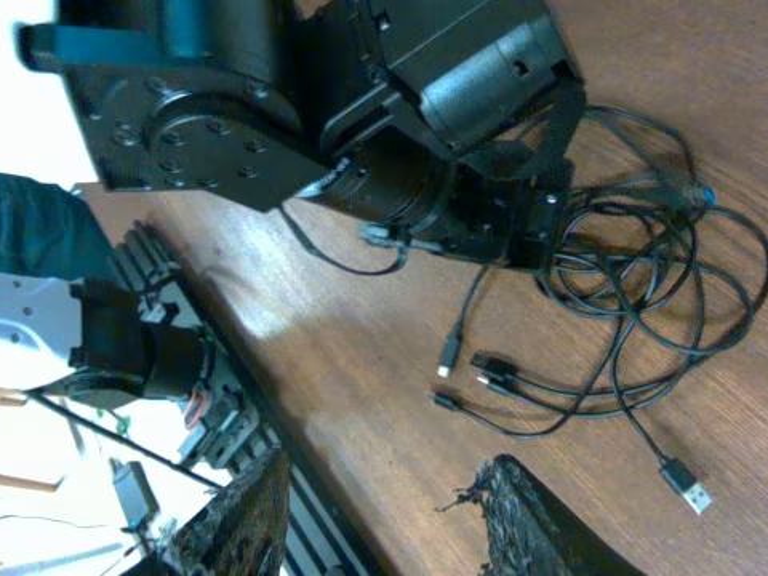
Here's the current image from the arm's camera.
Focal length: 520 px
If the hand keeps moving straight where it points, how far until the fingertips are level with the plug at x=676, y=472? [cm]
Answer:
around 16.0cm
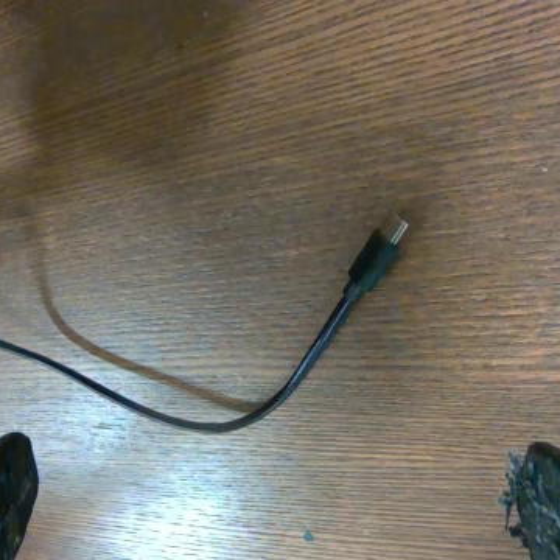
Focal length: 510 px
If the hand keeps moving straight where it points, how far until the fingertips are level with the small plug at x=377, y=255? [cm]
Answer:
around 6.8cm
